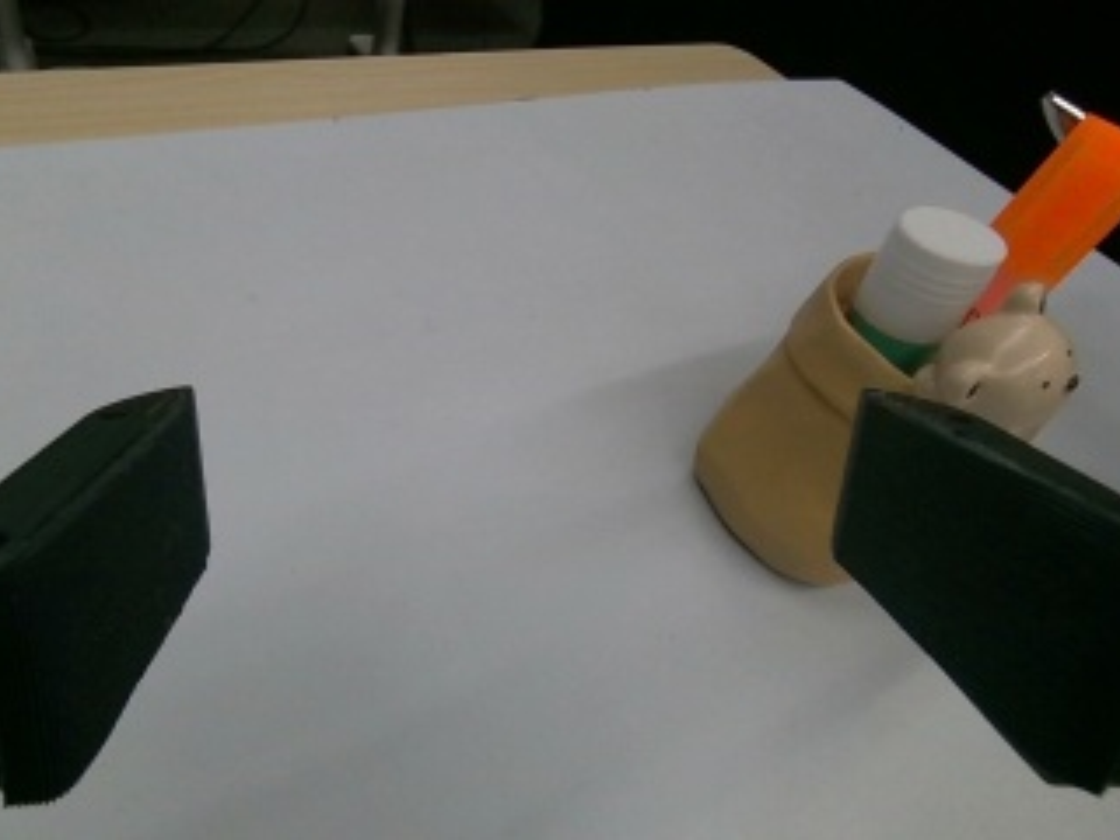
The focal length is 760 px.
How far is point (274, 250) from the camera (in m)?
0.287
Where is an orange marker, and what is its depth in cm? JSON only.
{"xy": [1104, 169], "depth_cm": 19.4}
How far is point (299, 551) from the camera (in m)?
0.207
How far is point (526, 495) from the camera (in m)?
0.237
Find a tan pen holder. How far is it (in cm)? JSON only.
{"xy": [775, 446], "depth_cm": 22.0}
